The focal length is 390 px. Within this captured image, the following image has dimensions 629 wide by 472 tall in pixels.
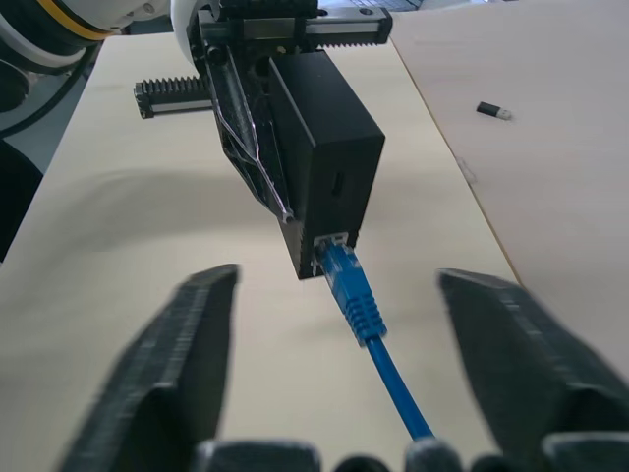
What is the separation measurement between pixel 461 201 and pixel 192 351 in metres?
0.305

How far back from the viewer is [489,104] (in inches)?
15.93

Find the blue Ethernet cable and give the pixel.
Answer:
(359,306)

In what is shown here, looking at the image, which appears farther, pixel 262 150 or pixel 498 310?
pixel 262 150

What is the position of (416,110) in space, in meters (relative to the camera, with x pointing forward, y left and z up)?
(0.408, -0.113, 0.132)

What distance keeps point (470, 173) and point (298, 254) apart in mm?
273

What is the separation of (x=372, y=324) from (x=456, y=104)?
1.228 ft

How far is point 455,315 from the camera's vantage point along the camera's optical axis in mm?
95

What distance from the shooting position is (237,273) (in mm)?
102

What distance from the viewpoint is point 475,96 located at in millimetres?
423

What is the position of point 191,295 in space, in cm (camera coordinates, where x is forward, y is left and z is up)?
(7.7, 2.4, -1.2)

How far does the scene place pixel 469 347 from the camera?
3.43 inches

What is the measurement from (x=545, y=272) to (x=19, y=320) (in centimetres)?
37.4

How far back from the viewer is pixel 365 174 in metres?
0.108

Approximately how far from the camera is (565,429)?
6.3cm

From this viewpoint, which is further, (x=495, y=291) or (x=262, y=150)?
(x=262, y=150)

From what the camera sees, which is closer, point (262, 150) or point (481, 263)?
point (262, 150)

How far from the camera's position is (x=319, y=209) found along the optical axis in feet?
0.370
